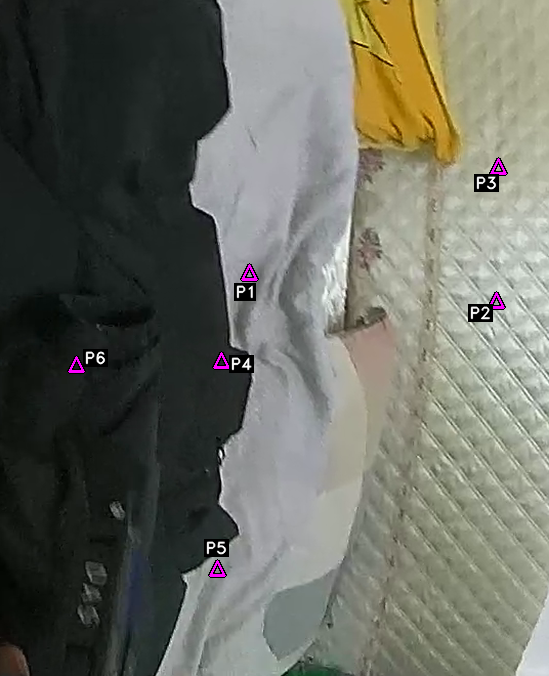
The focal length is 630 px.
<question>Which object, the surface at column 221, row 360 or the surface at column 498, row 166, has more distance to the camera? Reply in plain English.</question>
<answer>I think the surface at column 498, row 166.</answer>
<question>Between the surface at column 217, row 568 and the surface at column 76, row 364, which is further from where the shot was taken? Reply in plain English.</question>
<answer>My answer is the surface at column 217, row 568.</answer>
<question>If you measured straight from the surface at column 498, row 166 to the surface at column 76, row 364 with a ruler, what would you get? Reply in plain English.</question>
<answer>About 0.940 m, straight-line.</answer>
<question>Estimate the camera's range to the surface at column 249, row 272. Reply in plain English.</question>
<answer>Around 0.624 m.</answer>
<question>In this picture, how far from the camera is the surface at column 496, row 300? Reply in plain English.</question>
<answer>1.098 m or so.</answer>
